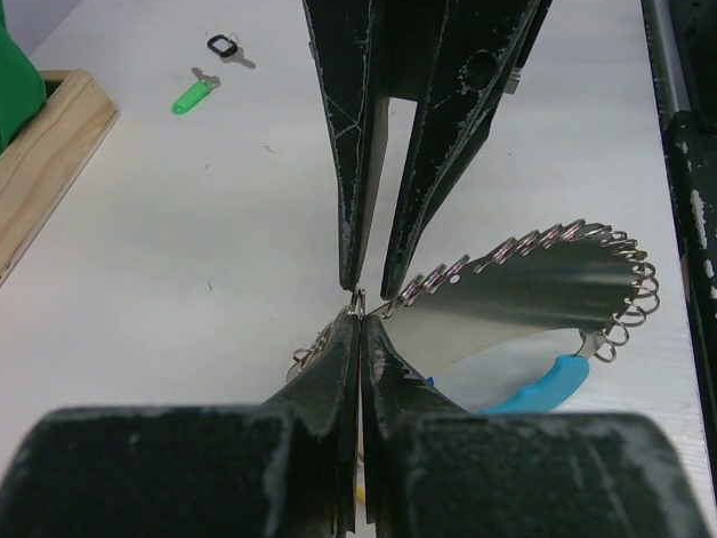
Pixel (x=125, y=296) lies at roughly 33.4 cm from the camera.
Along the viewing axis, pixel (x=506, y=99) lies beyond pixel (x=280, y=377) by 9.0 cm.
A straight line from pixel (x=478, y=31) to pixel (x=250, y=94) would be 37.9 cm long.
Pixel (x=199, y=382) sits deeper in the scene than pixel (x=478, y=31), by 18.2 cm.
